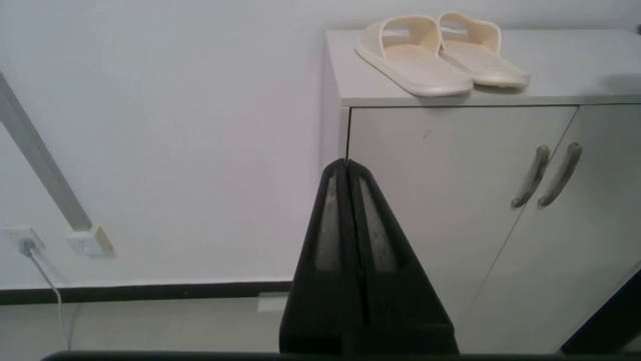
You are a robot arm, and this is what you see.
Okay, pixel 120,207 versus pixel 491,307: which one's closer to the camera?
pixel 491,307

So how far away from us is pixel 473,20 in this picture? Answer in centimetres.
34.2 cm

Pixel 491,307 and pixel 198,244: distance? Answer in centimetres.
56.5 cm

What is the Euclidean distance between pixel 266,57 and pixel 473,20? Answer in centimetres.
27.7 cm

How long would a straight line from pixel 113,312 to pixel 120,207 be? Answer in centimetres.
31.7 cm

